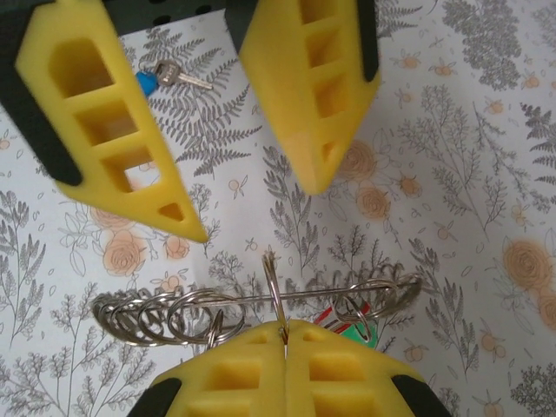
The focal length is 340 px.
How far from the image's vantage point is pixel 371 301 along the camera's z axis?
259mm

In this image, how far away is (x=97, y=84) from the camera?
84mm

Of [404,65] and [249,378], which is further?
[404,65]

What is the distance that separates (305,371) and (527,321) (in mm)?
288

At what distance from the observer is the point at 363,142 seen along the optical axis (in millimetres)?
301

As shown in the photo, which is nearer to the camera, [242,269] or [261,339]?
[261,339]

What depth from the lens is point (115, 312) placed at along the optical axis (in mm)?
233

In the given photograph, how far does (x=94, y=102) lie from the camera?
0.236ft

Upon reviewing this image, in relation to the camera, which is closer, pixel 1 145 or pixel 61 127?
pixel 61 127

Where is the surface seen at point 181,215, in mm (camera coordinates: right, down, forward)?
(-26, 2, 90)

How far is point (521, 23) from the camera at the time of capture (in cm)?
37.0

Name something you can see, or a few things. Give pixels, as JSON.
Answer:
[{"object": "keyring", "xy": [275, 291]}, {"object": "blue key", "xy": [147, 83]}]

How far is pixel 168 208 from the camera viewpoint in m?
0.09

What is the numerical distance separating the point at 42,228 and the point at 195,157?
12.4 cm

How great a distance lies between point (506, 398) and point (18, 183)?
1.314ft

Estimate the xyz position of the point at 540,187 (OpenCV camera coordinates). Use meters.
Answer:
(0.240, -0.019, 0.310)

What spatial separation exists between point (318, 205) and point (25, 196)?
22.4 cm

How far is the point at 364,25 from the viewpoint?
0.09 meters
